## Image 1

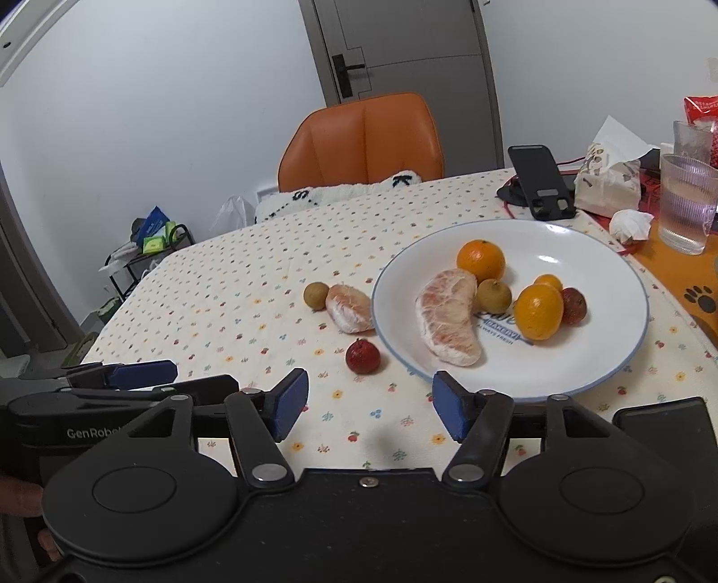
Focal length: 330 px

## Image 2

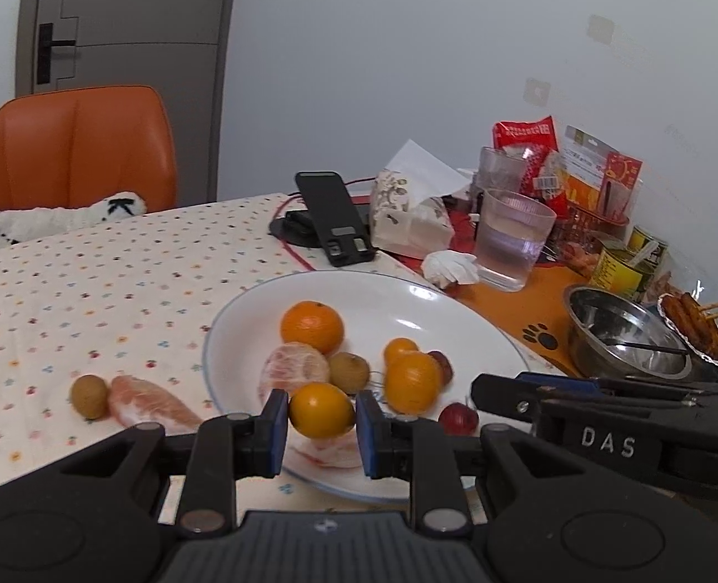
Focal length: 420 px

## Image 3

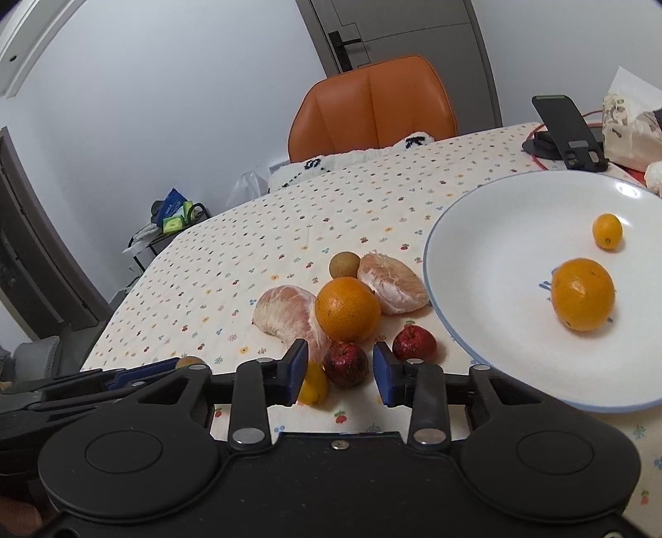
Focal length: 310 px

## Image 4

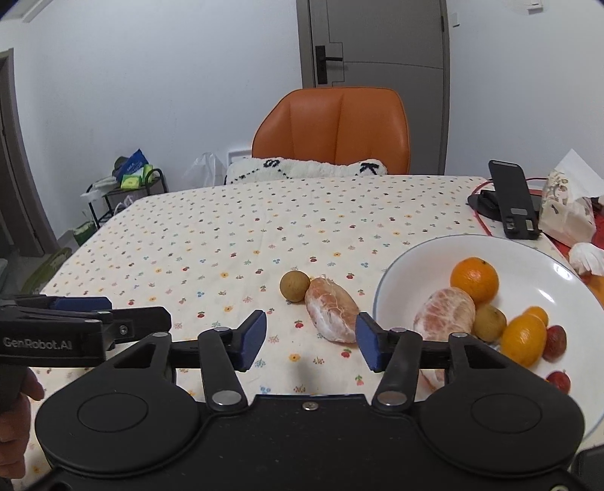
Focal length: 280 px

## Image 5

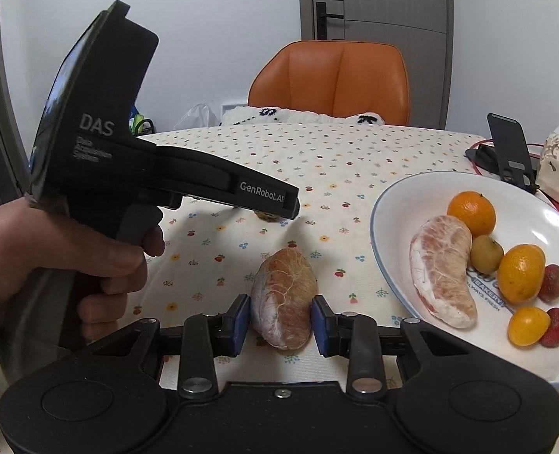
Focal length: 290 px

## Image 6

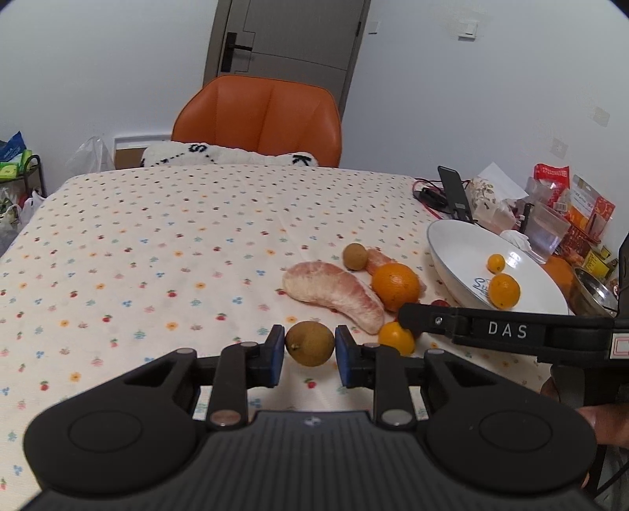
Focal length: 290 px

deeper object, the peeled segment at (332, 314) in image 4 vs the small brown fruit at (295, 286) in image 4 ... the small brown fruit
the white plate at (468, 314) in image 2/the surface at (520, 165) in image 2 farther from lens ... the surface at (520, 165) in image 2
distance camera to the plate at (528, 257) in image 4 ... 20.5 cm
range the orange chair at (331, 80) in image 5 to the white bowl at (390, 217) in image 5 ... 69.3 cm
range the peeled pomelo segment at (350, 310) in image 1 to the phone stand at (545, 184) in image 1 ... 30.3 cm
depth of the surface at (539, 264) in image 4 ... 19.7 cm
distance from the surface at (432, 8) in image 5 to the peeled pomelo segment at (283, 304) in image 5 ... 183.4 cm
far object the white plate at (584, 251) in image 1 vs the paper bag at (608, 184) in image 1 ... the paper bag
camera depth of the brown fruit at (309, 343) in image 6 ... 14.2 cm
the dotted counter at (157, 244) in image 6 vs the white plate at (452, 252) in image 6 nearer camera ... the dotted counter
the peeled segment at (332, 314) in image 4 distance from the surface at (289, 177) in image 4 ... 59.1 cm
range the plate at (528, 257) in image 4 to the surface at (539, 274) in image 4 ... 2.0 cm
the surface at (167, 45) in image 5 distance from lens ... 143.7 cm
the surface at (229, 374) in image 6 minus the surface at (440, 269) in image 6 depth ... -18.1 cm
